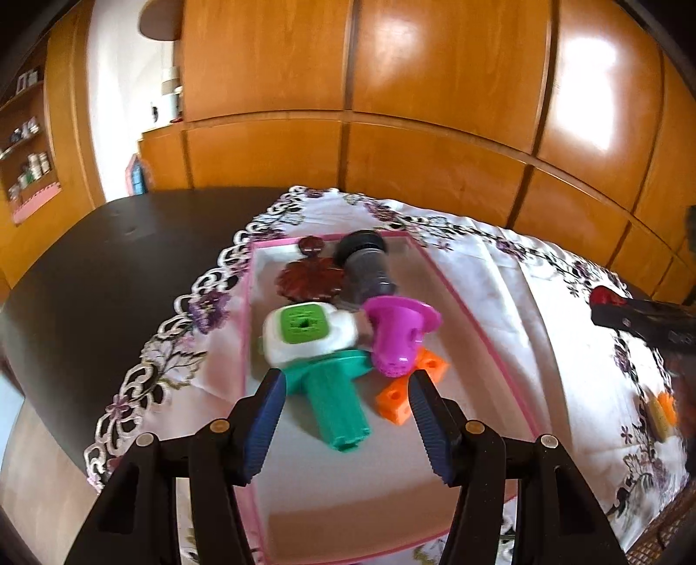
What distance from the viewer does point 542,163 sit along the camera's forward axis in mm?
379

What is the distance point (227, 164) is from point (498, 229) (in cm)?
58.5

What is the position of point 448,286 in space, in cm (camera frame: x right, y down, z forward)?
(9.9, -1.7, 24.4)

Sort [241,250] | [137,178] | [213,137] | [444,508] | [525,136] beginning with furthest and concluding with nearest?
1. [137,178]
2. [213,137]
3. [525,136]
4. [241,250]
5. [444,508]

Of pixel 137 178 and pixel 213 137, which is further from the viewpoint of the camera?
pixel 137 178

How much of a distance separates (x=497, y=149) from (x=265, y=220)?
0.448 m

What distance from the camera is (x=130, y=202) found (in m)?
0.493

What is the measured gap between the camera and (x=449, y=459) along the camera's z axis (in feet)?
0.211

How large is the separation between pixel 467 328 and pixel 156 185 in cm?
81.3

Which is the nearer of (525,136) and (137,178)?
(525,136)

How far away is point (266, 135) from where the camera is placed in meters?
0.447

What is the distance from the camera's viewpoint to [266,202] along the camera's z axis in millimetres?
433

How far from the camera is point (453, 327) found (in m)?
0.233

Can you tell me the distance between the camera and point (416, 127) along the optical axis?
1.320ft

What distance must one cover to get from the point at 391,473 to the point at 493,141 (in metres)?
0.541

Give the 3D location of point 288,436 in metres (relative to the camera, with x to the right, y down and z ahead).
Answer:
(-0.038, 0.089, 0.161)

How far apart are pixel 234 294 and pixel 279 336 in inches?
4.64

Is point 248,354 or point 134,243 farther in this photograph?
point 134,243

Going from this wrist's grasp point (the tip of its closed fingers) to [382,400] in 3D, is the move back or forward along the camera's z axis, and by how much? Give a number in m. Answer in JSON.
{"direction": "forward", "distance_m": 0.035}

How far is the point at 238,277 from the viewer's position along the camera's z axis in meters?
0.282

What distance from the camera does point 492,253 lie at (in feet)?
1.198

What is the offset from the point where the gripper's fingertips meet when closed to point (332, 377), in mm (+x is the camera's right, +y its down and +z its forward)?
(-8, 11, 32)

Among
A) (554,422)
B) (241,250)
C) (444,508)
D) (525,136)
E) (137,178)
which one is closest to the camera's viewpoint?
(444,508)

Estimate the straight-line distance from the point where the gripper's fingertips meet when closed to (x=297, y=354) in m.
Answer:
0.049

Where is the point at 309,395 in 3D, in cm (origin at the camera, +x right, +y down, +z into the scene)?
(-2.3, 5.8, 16.1)

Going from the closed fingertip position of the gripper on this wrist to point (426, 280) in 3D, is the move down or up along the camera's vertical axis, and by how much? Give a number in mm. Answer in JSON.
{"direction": "up", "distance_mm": 60}

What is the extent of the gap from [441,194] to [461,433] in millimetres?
512
